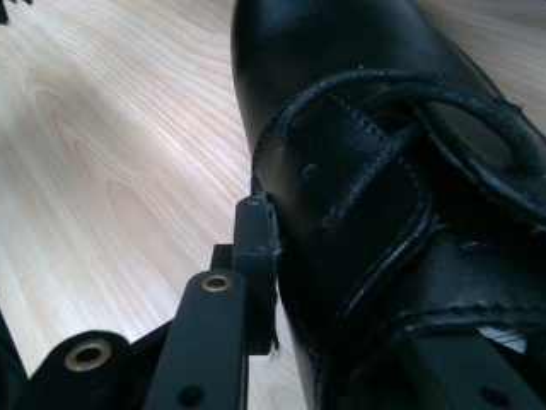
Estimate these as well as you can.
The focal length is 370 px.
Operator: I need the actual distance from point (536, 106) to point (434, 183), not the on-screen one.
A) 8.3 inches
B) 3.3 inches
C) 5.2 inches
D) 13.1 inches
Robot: C
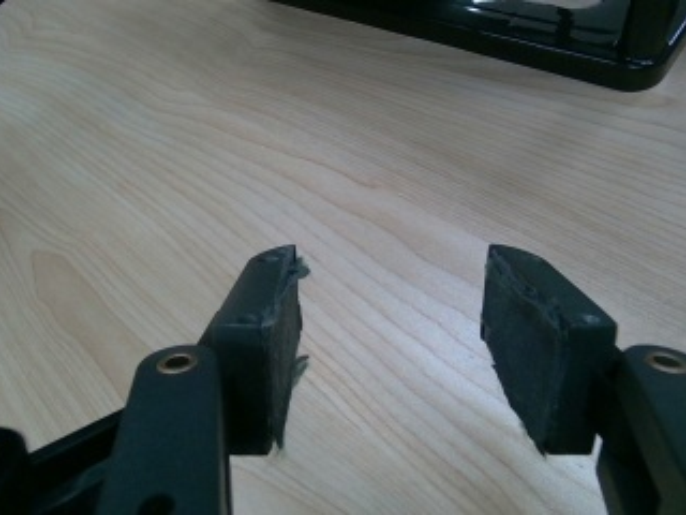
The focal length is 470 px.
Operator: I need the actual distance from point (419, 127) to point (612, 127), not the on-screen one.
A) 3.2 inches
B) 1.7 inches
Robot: A
